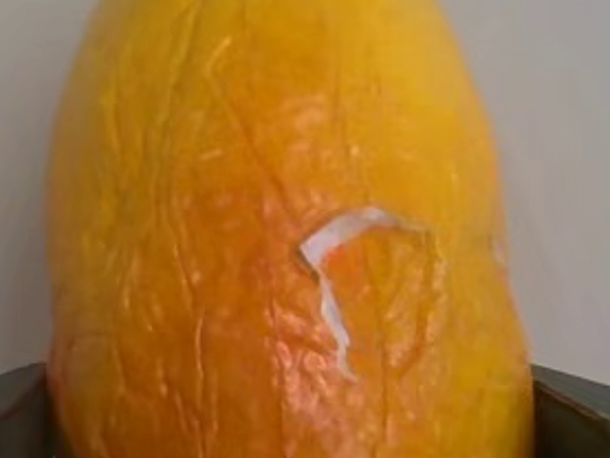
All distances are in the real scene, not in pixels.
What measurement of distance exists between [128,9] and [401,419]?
0.05 metres

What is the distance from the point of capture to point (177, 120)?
7.5 cm

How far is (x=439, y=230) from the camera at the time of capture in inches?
3.04

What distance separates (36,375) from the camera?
0.09 m

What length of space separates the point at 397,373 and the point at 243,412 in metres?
0.01

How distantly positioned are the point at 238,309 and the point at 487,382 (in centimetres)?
2.3

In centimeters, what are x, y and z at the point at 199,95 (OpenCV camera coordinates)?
(-0.9, -1.1, 7.6)

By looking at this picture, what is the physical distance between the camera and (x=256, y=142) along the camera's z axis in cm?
7.4

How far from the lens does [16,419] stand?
0.240ft

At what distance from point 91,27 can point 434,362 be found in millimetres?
48

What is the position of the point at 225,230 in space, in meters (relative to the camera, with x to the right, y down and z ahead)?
(-0.007, 0.000, 0.071)

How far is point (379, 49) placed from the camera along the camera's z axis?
0.08 metres

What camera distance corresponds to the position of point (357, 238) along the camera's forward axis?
0.07 m

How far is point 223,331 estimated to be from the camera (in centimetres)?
6.9

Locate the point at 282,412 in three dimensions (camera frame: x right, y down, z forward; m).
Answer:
(-0.002, 0.014, 0.066)

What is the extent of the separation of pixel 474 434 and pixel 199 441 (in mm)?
24

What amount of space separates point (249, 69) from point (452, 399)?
3.3 centimetres

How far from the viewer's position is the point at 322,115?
75 millimetres
